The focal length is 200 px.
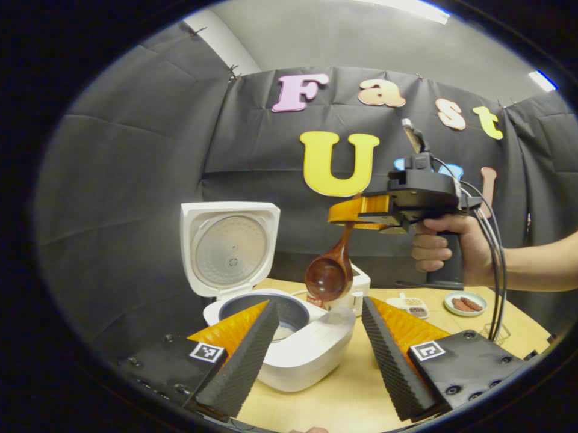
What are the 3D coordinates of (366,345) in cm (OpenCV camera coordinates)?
(21.6, 45.0, 42.3)

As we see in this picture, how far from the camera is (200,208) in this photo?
33.4 centimetres

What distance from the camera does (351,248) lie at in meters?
0.823

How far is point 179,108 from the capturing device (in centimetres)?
66.6

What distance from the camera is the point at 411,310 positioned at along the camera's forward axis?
56.3cm

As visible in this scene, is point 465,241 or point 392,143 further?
point 392,143

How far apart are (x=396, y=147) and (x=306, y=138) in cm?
43.4

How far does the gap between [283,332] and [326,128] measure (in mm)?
949

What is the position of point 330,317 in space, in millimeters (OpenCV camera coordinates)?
(77, 236, 338)

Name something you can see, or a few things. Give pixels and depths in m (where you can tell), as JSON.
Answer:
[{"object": "brown wooden spoon", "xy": [329, 273]}, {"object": "white rice cooker", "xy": [295, 352], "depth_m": 0.235}, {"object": "wire basket", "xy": [494, 331]}]

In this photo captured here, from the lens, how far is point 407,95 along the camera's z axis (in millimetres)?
709

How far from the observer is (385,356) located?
0.208 feet

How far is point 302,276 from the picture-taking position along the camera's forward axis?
0.887 metres

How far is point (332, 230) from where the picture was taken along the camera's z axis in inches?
33.09

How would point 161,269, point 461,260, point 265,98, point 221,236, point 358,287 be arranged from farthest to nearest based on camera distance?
point 265,98 → point 161,269 → point 358,287 → point 221,236 → point 461,260

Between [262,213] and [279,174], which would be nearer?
[262,213]

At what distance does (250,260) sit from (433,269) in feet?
1.429

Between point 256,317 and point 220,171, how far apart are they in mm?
945
